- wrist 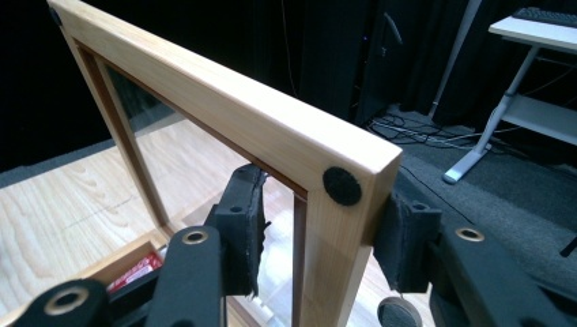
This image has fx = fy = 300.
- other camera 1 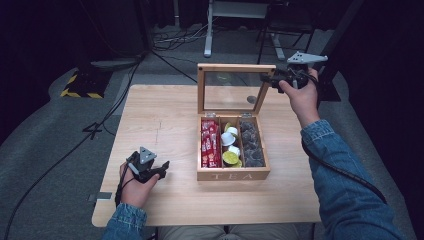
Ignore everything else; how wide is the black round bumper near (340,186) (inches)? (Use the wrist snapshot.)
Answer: 0.4 in
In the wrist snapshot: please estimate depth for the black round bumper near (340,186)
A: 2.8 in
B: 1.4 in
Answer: A
